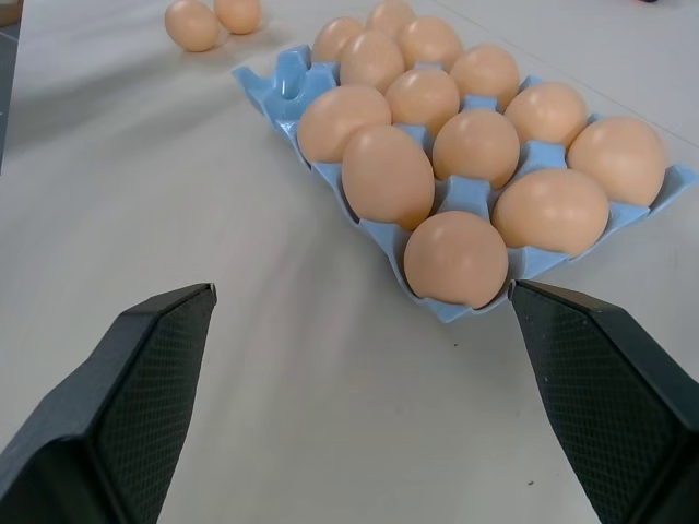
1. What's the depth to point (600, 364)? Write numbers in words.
Sixty-nine millimetres.
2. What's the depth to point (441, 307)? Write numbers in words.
One hundred fifty-nine millimetres.
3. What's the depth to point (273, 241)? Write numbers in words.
Two hundred thirty-two millimetres.
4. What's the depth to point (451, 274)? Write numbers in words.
One hundred fifty-nine millimetres.
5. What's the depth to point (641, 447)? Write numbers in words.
Sixty millimetres.
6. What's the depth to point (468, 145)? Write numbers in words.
One hundred ninety-eight millimetres.
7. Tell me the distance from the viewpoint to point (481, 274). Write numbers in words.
One hundred fifty-nine millimetres.
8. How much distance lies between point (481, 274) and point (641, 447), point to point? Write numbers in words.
One hundred one millimetres.
